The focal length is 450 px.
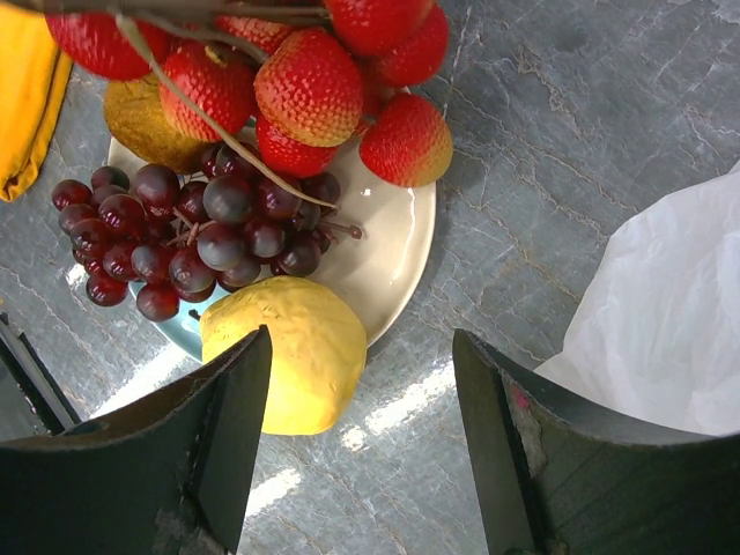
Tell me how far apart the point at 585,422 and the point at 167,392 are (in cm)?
8.0

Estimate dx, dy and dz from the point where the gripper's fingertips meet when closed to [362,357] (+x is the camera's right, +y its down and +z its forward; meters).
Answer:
(-0.001, 0.017, 0.069)

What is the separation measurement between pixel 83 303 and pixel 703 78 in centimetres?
38.6

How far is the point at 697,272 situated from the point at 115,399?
351 mm

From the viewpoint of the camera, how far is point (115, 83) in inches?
9.03

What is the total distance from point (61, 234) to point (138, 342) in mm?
97

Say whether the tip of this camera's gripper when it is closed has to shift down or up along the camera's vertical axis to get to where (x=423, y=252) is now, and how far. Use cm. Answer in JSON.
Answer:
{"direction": "up", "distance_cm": 3.4}

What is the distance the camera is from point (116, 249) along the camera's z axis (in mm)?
223

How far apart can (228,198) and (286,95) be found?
0.055m

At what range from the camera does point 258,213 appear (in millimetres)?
196

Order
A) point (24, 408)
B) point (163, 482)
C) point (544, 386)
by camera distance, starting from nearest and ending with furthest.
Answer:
point (163, 482) < point (544, 386) < point (24, 408)

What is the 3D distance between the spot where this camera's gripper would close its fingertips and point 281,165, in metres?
0.086

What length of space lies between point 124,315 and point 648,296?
309 millimetres

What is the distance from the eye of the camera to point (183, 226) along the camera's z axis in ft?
0.762

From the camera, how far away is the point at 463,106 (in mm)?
226

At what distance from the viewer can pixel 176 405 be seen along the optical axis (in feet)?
0.282

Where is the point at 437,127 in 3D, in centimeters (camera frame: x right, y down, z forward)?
(2.9, -6.3, 19.0)

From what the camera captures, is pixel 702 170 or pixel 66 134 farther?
pixel 66 134

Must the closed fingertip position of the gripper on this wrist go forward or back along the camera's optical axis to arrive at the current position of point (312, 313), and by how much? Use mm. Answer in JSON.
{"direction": "forward", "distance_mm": 57}

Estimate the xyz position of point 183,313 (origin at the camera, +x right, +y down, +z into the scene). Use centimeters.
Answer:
(-11.6, 2.2, 28.3)

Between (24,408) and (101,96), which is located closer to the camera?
(101,96)

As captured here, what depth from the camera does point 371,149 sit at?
19.5 cm

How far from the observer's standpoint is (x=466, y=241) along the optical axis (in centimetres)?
23.4

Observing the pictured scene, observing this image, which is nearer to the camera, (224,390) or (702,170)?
(224,390)

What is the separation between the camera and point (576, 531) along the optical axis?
0.219 feet

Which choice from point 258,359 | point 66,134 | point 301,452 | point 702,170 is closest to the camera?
point 258,359

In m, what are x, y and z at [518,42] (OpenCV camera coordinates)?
(0.072, -0.113, 0.215)
